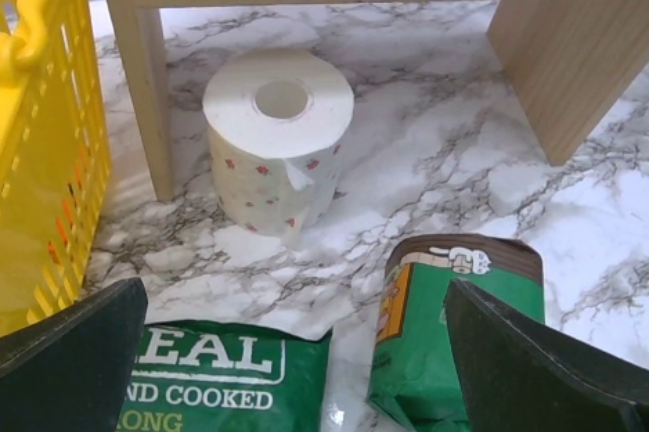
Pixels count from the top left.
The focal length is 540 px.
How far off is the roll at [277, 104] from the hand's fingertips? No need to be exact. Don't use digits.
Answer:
twenty-eight centimetres
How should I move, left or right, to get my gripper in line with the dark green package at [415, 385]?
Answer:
right
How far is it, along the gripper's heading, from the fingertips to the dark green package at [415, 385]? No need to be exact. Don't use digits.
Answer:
five centimetres
